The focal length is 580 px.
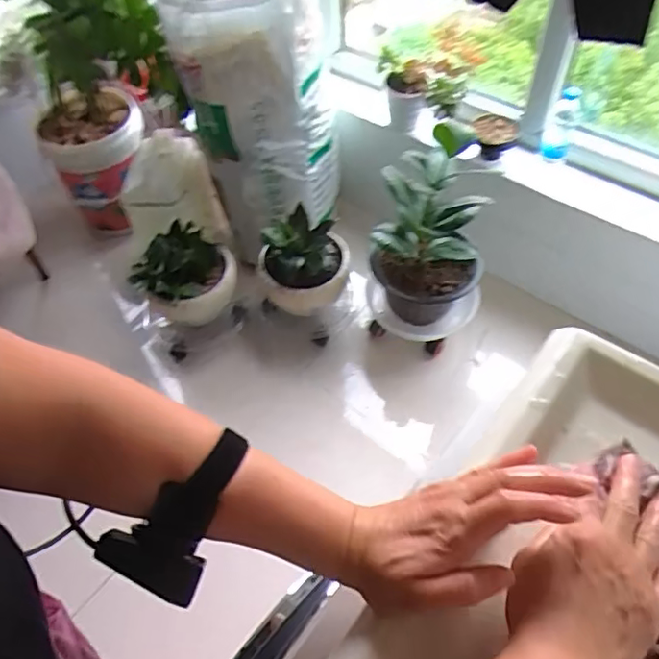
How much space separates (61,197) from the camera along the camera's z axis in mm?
1780

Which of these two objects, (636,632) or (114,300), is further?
(114,300)

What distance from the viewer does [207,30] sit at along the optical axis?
1.21 metres

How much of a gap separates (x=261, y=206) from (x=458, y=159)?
52.4cm

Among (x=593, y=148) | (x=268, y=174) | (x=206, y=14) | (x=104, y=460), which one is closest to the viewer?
(x=104, y=460)

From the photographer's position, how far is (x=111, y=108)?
5.622ft

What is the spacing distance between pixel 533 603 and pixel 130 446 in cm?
26.4

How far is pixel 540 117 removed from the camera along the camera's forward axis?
143.3cm

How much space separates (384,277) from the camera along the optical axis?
1.43 metres

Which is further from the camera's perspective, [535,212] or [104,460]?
[535,212]

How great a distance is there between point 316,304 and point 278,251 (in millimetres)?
165

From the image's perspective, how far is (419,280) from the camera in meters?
1.40

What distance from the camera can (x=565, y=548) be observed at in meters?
0.37

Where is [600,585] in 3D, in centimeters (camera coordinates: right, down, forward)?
(16.6, 15.7, 35.3)

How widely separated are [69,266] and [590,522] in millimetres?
1868

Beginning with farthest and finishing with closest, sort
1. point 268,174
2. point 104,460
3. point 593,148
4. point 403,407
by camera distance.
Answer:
point 403,407, point 268,174, point 593,148, point 104,460

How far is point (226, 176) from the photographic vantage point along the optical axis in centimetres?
155.6

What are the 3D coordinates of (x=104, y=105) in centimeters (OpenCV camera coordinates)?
(-66.5, -66.2, 170.3)

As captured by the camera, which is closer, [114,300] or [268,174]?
[268,174]

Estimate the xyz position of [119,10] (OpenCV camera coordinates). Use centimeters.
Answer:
(-47.9, -72.8, 131.5)

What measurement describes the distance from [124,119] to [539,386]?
1.67 meters

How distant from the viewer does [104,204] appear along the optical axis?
1.73 metres

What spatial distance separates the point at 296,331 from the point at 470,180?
2.159 ft
